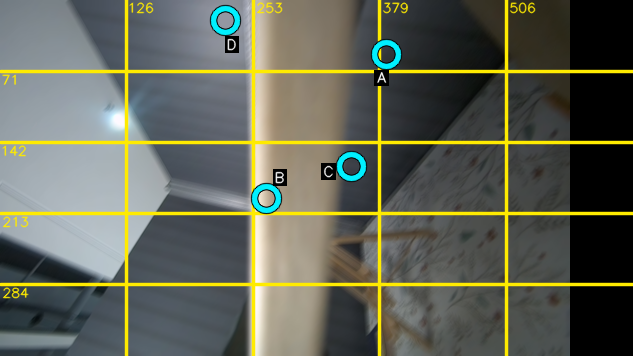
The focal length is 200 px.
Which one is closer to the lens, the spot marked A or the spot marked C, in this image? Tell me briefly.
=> Going with the spot marked A.
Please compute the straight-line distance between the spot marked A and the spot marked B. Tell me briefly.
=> ~48.0 cm
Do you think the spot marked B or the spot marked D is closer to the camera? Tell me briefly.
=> Closer: the spot marked B
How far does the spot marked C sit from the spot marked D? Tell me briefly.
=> About 50.3 cm apart.
